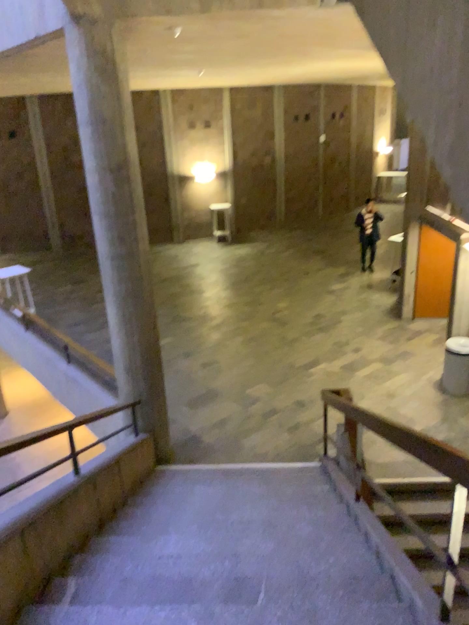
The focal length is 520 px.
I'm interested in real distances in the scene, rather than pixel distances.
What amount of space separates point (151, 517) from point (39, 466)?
1.09 meters

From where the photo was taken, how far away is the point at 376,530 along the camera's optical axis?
10.9 feet

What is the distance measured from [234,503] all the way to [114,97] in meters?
3.80

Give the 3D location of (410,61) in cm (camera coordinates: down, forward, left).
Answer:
(-139, 295, -101)

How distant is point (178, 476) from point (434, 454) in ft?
10.5

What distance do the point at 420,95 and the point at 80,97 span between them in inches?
124

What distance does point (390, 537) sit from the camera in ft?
10.0

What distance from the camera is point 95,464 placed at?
381 centimetres

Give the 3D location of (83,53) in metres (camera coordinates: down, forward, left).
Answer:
(-2.24, 4.62, 1.34)

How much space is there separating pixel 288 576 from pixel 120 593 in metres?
0.90

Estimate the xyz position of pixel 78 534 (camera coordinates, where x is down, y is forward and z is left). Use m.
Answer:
(1.50, 3.39, 1.01)

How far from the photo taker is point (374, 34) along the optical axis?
389cm

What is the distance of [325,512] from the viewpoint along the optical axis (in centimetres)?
392

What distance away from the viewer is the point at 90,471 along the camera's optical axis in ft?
12.0

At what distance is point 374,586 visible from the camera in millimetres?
2672

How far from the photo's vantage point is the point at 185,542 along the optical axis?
3371 millimetres

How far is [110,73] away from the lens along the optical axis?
4.82 meters
